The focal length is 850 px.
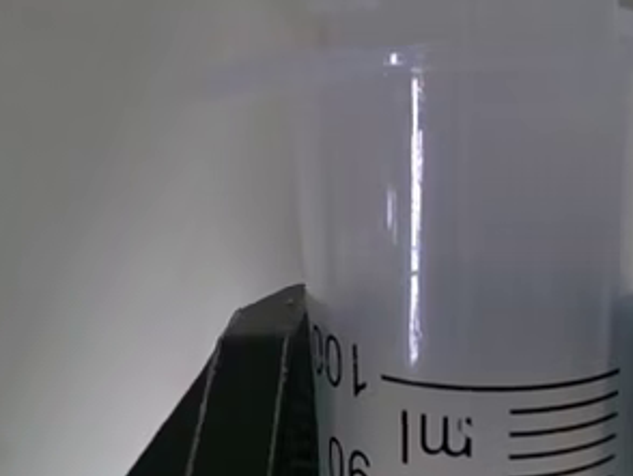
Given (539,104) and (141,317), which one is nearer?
(539,104)

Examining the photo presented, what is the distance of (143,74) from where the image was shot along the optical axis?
0.308 feet

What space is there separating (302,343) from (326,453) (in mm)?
11

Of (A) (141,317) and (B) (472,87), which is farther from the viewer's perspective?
(A) (141,317)

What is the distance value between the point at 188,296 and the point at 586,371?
46 mm

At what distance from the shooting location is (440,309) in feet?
0.243

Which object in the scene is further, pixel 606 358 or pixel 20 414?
pixel 20 414

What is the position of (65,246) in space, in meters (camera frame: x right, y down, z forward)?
(-0.029, 0.001, 0.100)

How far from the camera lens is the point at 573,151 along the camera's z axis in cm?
7.2

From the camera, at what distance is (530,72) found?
0.230ft

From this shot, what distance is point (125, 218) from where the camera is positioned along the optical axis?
98mm

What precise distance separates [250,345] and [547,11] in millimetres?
39

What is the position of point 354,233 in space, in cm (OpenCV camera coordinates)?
(0.3, 0.0, 7.7)

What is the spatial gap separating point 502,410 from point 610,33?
0.034 m

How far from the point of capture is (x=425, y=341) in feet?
0.245

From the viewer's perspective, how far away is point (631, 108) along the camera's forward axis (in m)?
0.073

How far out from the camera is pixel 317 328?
0.272 ft

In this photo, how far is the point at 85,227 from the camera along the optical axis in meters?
0.099

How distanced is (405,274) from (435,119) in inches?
0.54

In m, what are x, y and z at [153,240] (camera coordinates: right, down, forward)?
(-0.019, 0.000, 0.098)
